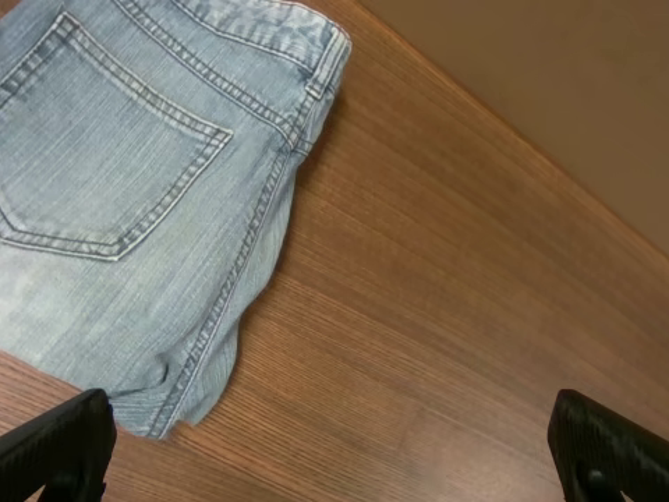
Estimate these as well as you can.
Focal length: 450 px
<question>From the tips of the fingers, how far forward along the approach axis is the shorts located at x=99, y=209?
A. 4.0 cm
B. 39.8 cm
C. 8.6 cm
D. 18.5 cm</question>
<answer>D</answer>
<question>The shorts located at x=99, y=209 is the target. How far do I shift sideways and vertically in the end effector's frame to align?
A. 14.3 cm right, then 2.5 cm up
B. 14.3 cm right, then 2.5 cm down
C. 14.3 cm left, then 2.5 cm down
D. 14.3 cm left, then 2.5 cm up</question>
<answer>C</answer>
